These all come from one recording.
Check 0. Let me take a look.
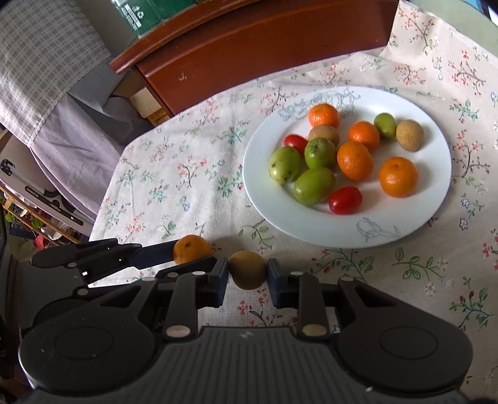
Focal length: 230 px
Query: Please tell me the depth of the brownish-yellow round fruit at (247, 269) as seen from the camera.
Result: The camera is 5.1 inches from the brownish-yellow round fruit at (247, 269).
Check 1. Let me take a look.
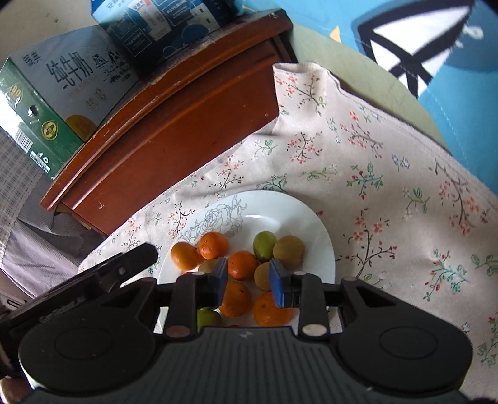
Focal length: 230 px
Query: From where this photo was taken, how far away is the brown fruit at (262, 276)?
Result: The brown fruit at (262, 276) sits about 7.4 inches away.
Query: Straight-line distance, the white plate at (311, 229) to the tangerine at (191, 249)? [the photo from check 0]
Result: 3.7 inches
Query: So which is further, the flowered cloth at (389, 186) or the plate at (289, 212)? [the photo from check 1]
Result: It would be the plate.
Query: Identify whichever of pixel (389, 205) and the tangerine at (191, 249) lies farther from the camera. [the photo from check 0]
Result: The tangerine at (191, 249) is further away.
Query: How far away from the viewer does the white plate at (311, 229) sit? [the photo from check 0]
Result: Roughly 6.5 inches from the viewpoint.
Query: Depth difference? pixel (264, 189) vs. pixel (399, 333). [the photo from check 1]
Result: Pixel (264, 189) is farther by 8.8 inches.
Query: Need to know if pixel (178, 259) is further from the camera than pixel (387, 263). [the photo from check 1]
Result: yes
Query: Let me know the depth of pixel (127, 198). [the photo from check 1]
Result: 14.1 inches, roughly.
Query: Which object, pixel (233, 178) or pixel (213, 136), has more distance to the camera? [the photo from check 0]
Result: Pixel (213, 136) is further away.
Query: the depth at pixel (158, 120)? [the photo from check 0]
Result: 21.4 inches.
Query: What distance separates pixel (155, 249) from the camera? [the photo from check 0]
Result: 7.5 inches from the camera.
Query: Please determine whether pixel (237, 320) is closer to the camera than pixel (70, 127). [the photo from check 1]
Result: yes
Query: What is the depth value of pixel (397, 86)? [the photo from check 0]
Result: About 8.5 inches.
